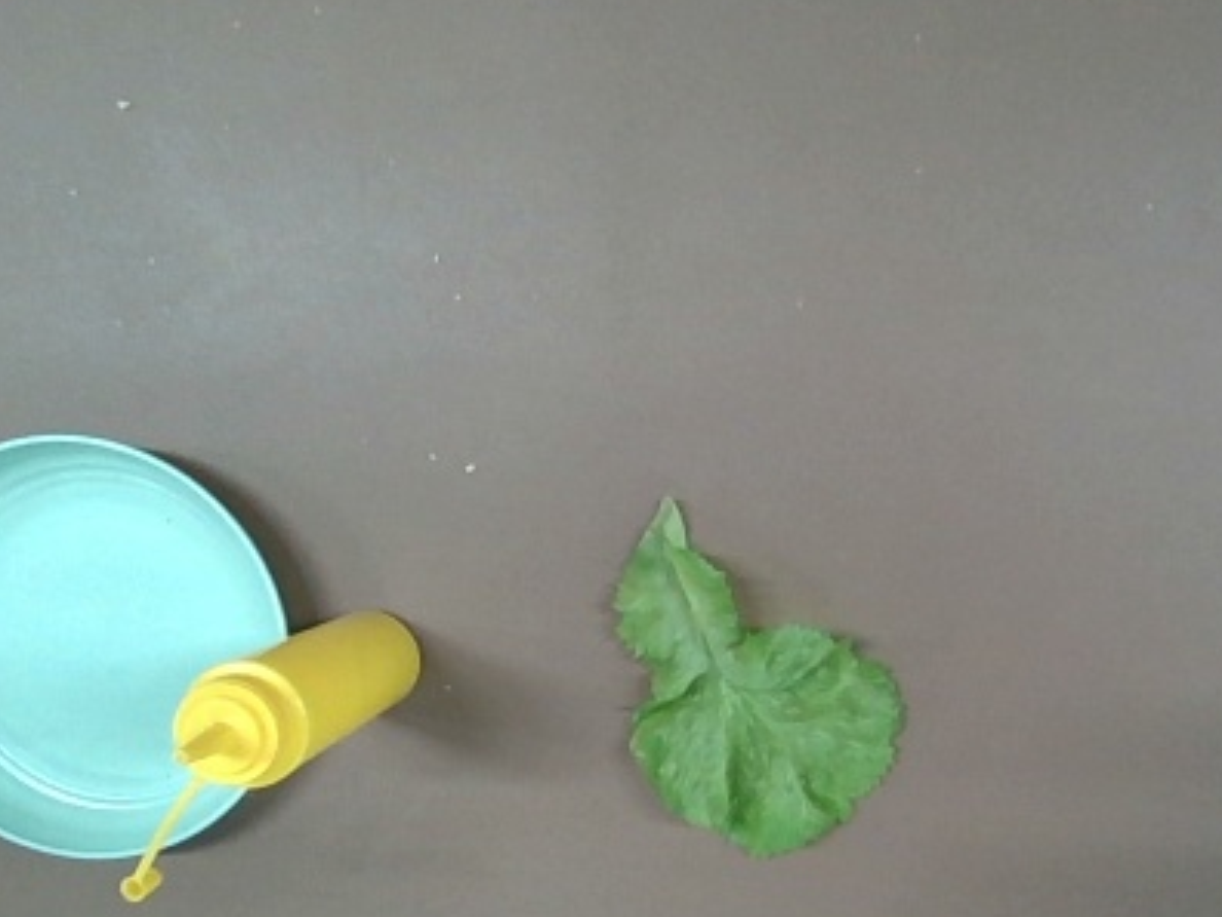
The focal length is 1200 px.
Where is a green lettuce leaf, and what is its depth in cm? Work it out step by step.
Location: (760, 708)
Endpoints: (614, 609), (859, 802)
Span in pixels = sqrt((859 - 614)^2 + (802 - 609)^2) = 312 px
Actual span: about 14.6 cm
Depth = focal length * actual span / span in pixels = 1200 * 14.6 / 312 = 56.2 cm
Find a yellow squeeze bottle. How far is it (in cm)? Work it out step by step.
Location: (307, 696)
Endpoints: (201, 674), (282, 780)
Span in pixels = sqrt((282 - 201)^2 + (780 - 674)^2) = 133 px
Actual span: about 4.7 cm
Depth = focal length * actual span / span in pixels = 1200 * 4.7 / 133 = 42.4 cm
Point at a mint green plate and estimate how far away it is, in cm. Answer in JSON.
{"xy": [63, 631], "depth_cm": 56.7}
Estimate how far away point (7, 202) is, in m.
0.543
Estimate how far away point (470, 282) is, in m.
0.540
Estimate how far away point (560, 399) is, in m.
0.547
